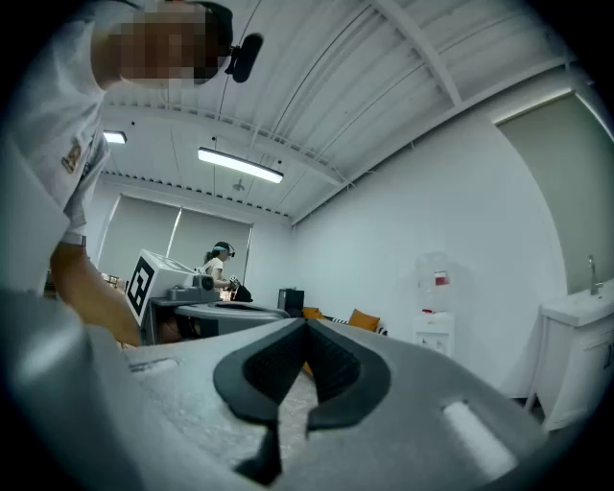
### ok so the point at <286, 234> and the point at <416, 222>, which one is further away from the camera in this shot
point at <286, 234>

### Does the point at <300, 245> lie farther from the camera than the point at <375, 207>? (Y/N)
Y

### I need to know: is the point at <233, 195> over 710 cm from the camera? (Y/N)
N

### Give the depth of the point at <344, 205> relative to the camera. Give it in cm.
238

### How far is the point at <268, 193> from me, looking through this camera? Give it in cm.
289

